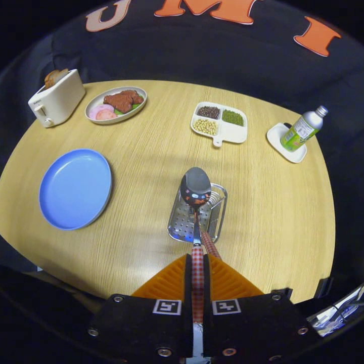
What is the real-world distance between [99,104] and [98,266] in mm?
534

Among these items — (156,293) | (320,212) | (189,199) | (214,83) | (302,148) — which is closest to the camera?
(156,293)

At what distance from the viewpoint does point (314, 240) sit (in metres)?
0.288

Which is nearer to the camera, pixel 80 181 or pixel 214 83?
pixel 80 181

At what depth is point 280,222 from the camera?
309mm

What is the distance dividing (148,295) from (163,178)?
28.8 cm

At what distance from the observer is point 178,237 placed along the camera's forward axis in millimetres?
276

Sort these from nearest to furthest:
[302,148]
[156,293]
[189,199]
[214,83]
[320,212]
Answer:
[156,293] → [189,199] → [320,212] → [302,148] → [214,83]

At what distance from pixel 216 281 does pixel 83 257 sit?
0.308 meters

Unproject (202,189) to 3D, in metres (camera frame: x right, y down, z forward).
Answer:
(0.023, 0.010, 0.189)

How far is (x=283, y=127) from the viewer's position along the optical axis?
437 mm

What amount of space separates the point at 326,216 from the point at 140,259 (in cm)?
48.2

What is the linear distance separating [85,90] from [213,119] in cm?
58.4

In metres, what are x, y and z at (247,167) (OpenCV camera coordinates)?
(0.153, -0.040, 0.368)

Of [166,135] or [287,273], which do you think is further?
[166,135]

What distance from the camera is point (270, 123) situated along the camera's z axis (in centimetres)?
45.2

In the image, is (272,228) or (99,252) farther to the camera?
(272,228)

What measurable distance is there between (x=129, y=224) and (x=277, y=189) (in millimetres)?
340

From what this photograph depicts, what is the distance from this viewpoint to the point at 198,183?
0.193m

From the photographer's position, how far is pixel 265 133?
1.400ft

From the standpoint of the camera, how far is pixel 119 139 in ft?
1.292

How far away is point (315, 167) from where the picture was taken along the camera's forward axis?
385 millimetres

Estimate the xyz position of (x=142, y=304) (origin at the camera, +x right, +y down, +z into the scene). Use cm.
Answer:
(-2.2, 6.9, 5.8)
